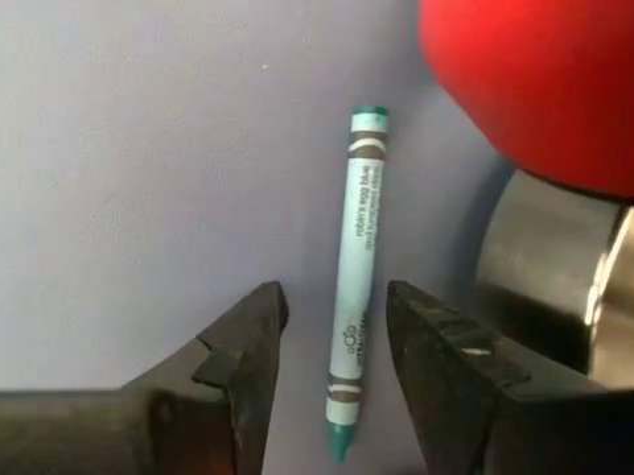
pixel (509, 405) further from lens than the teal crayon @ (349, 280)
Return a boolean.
False
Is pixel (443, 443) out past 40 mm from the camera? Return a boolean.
True
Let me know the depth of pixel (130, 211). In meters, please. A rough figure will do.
Around 0.10 m.
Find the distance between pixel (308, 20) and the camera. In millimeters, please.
Around 99 mm.
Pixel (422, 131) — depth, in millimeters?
Around 109 mm.
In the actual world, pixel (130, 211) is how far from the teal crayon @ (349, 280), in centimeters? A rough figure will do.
Around 5 cm.
